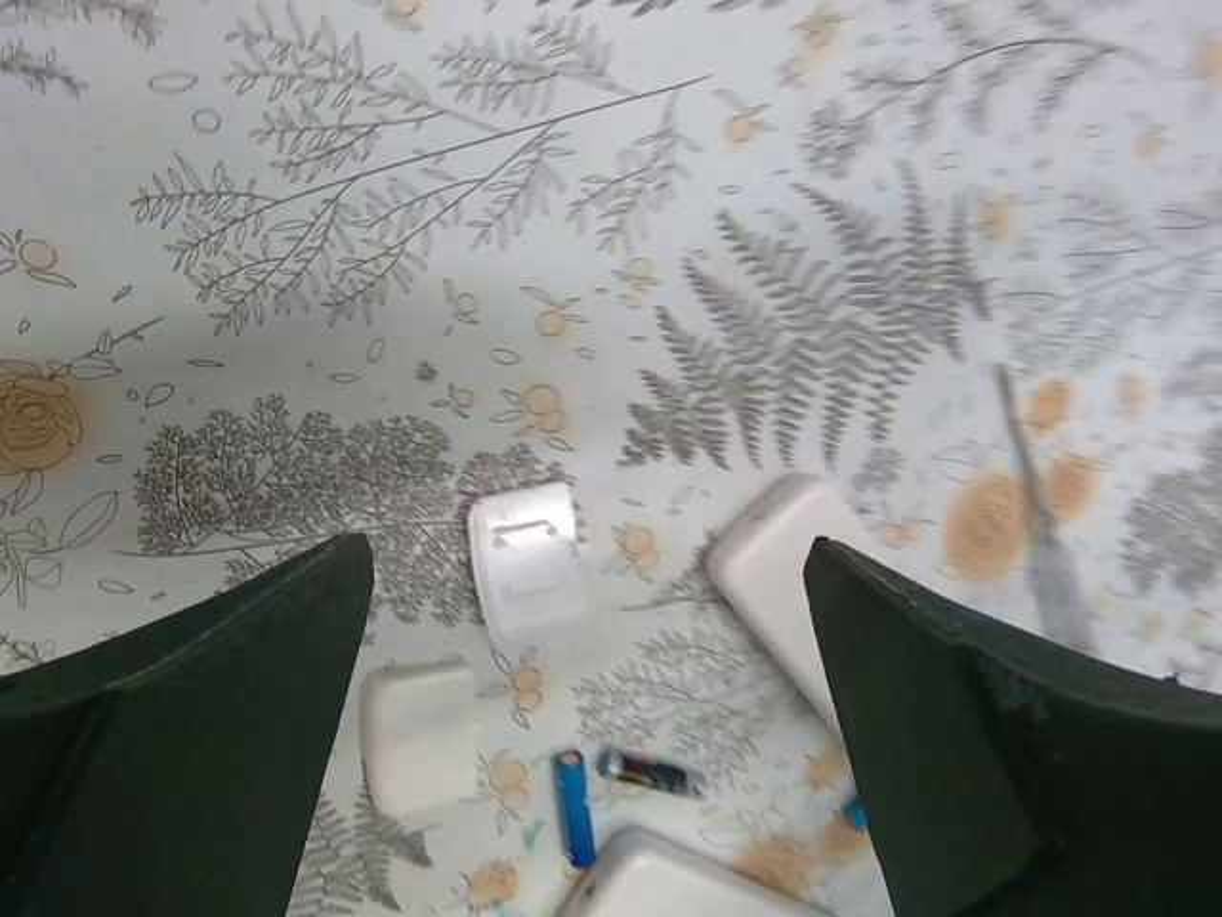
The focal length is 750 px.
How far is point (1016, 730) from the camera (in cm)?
7.7
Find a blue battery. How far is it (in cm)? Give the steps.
Pixel: (569, 765)
Edge pixels: (568, 751), (582, 867)
Size in the image = sqrt((582 - 568)^2 + (867 - 751)^2) = 117 px
Actual size ≈ 4.3 cm
Depth = focal length * actual size / size in the image = 750 * 4.3 / 117 = 27.6 cm
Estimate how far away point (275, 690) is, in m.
0.11
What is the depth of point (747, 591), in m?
0.26
